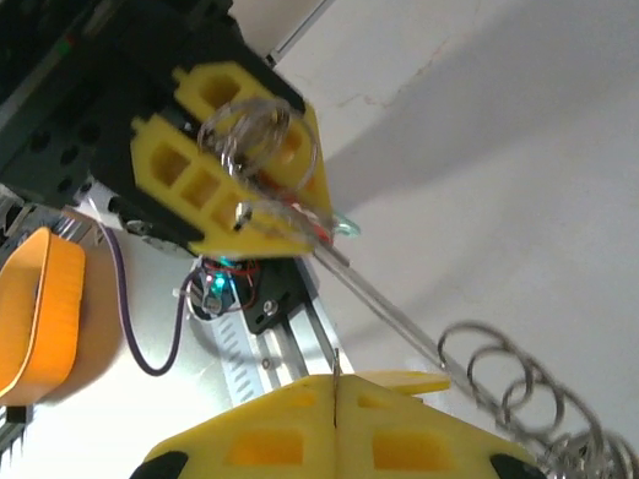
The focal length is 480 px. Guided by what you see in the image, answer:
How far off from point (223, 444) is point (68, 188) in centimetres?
13.0

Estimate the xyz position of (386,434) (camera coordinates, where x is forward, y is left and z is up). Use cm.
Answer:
(7.1, -1.0, -2.9)

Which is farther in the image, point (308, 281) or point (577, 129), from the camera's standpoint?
point (308, 281)

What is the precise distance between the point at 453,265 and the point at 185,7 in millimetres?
260

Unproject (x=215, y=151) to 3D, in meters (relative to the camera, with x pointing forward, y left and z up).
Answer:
(0.134, 0.029, 0.024)

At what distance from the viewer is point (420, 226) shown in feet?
1.261

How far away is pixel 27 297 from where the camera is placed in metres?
0.773

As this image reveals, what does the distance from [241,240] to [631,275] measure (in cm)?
24.6

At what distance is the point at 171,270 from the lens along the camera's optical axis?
0.590m

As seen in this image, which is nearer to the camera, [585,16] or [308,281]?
[585,16]

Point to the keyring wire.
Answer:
(391,309)

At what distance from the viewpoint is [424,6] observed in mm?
467

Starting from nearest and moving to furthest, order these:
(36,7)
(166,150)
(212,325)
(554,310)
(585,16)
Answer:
(36,7) → (166,150) → (554,310) → (585,16) → (212,325)

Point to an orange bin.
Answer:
[27,325]

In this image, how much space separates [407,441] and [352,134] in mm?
420

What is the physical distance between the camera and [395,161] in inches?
16.68

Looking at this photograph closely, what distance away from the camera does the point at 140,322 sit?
0.593 metres

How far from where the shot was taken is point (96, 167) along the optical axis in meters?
0.136

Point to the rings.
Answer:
(518,392)

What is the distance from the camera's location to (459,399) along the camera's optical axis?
0.318 metres
